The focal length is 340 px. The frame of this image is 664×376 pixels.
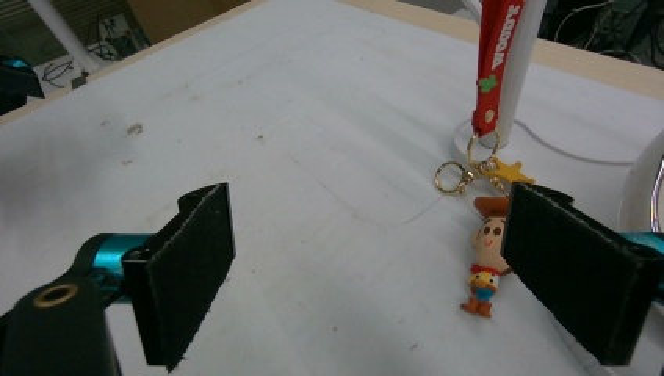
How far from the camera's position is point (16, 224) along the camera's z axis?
0.301 m

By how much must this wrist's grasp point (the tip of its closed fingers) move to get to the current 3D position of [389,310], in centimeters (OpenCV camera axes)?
(2.4, 6.4, 8.2)

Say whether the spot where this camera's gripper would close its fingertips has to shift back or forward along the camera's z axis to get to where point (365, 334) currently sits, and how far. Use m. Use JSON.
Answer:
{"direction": "forward", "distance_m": 0.075}

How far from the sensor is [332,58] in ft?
1.305

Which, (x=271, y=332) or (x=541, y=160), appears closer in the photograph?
(x=271, y=332)

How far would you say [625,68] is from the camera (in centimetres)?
33.0

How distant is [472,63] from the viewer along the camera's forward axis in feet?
1.120

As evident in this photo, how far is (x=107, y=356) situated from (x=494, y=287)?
183 millimetres

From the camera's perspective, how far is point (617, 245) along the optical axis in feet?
0.213

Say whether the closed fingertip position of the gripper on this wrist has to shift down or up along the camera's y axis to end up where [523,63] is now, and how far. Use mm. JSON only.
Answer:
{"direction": "up", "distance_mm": 79}

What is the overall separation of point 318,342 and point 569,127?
24.6 cm

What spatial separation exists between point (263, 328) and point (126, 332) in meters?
0.091

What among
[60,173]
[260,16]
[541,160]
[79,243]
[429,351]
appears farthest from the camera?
[260,16]

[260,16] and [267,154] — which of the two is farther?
[260,16]

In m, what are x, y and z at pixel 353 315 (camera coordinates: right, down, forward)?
(0.012, 0.074, 0.196)

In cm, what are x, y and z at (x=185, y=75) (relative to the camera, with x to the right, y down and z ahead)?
(-18.8, -14.3, 43.6)

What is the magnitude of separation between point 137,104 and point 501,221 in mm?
413

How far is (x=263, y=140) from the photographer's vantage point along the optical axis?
318mm

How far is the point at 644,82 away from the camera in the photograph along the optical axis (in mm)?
310

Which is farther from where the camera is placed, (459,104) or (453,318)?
(459,104)

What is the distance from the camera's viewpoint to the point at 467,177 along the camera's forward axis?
23.5 cm

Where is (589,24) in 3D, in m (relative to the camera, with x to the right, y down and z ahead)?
(1.012, -0.641, 1.325)

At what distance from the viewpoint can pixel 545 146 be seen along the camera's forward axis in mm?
242

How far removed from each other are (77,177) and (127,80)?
18.5 centimetres

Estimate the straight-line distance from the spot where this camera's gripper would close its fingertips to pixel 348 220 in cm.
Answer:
13.0

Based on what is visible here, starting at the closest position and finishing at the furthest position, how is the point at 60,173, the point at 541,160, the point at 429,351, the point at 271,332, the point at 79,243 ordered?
1. the point at 429,351
2. the point at 271,332
3. the point at 541,160
4. the point at 79,243
5. the point at 60,173

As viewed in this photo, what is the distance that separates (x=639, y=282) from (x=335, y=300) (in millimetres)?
160
